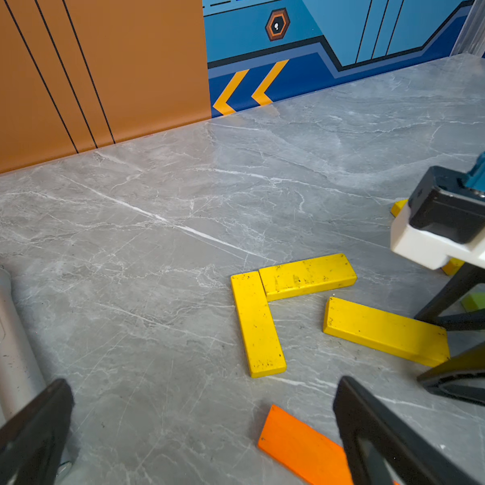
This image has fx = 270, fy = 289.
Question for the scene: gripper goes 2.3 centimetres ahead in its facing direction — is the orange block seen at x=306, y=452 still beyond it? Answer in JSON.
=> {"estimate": true}
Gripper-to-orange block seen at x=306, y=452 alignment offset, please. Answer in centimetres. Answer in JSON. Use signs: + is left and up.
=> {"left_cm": -7.0, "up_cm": -12.1}
